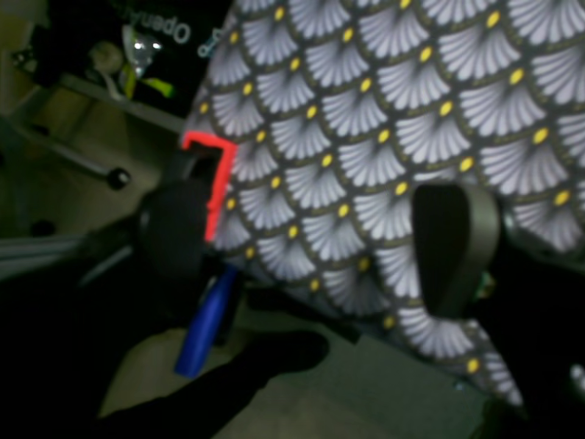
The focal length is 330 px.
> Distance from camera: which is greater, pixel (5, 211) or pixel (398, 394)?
pixel (5, 211)
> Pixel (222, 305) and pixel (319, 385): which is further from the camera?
pixel (319, 385)
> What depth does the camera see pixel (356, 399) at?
about 90.8 centimeters
